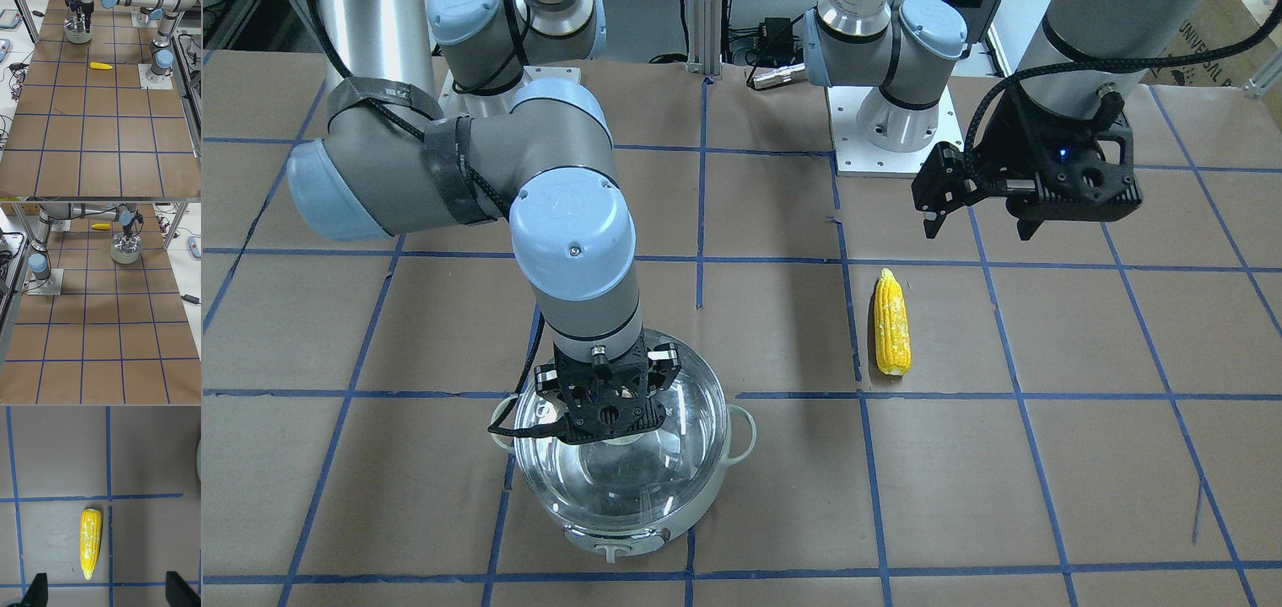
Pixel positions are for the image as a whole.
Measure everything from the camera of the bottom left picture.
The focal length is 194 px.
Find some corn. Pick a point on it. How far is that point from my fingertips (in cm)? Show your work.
Where the fingertips would meet: pixel (104, 576), depth ≈ 16.0 cm
Corn: pixel (91, 544), depth ≈ 45.1 cm
Ahead = object depth - fingertip depth = 45.1 - 16.0 = 29.1 cm
Right of the fingertips ≈ -1.1 cm
Down from the fingertips ≈ 3.1 cm
Distance = √(ahead² + right² + down²) = √(29.1² + (-1.1)² + 3.1²) = 29.3 cm
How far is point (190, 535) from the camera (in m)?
0.494
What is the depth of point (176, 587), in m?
0.127
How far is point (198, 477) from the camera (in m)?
0.471
